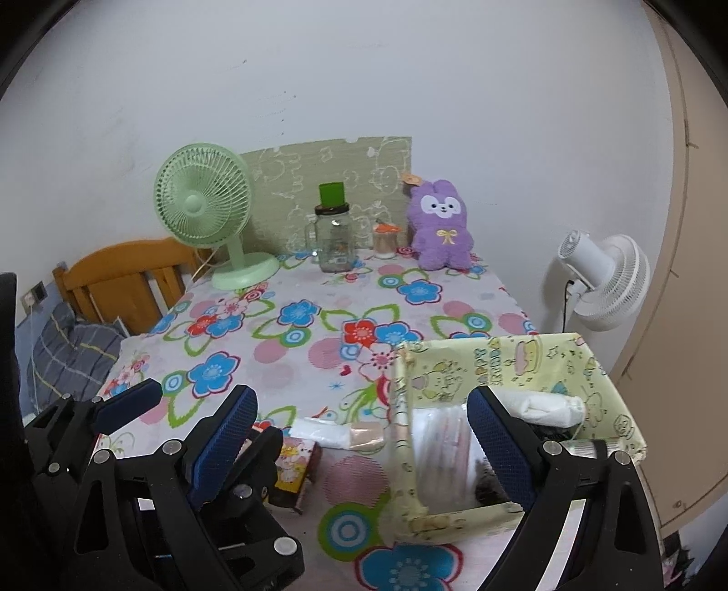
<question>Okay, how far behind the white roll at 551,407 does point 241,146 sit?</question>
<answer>36.6 cm</answer>
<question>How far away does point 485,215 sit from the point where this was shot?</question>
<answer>64.8 cm</answer>
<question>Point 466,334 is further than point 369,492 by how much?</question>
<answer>17.5 cm</answer>
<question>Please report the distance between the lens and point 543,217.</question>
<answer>63.5 cm</answer>
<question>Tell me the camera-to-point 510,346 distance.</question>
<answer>22.9 cm</answer>
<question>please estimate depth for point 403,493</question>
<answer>13.0 cm</answer>
